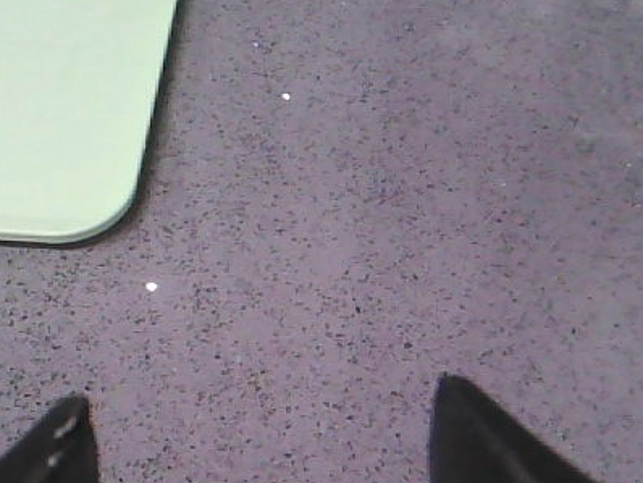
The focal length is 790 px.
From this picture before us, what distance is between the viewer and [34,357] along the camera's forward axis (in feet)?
1.085

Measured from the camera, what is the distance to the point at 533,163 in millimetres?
421

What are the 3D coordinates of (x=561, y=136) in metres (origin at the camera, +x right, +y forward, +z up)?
(0.126, 0.435, 0.056)

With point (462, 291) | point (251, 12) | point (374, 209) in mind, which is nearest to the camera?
point (462, 291)

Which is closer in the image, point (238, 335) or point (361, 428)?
point (361, 428)

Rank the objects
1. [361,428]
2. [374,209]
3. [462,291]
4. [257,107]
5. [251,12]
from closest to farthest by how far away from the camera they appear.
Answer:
[361,428] < [462,291] < [374,209] < [257,107] < [251,12]

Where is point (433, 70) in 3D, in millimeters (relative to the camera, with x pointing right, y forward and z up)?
(64, 462, 98)

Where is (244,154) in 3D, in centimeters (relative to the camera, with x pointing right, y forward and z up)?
(-4.0, 41.2, 4.6)

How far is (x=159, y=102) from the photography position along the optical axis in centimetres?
43.1

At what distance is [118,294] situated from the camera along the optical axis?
0.353 meters

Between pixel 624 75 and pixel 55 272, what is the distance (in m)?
0.332

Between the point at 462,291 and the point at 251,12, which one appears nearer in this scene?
the point at 462,291

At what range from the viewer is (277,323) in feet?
1.149

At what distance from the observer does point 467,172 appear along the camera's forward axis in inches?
16.31

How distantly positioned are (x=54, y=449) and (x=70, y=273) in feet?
0.913

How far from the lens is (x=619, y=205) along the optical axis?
40.7cm

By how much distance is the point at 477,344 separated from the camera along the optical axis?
35.2cm

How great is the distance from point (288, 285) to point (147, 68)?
0.543 ft

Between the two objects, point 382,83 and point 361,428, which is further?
point 382,83

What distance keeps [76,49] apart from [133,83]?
0.046 meters

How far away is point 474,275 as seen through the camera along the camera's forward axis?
0.374 metres

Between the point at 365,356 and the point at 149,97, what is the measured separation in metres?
0.184

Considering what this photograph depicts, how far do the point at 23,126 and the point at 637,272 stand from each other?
1.024 ft
